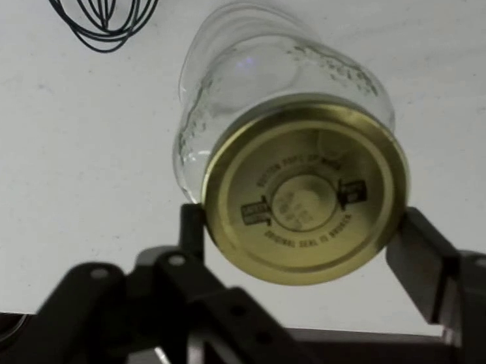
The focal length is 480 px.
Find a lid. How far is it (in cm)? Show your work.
Location: (306, 182)
Endpoints: (203, 190), (407, 190)
Span in pixels = 407 - 203 = 204 px
Real span ≈ 6.4 cm
Depth = focal length * real span / span in pixels = 480 * 6.4 / 204 = 15.1 cm
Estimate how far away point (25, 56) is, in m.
0.302
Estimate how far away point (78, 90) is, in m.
0.312
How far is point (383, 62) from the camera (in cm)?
30.8
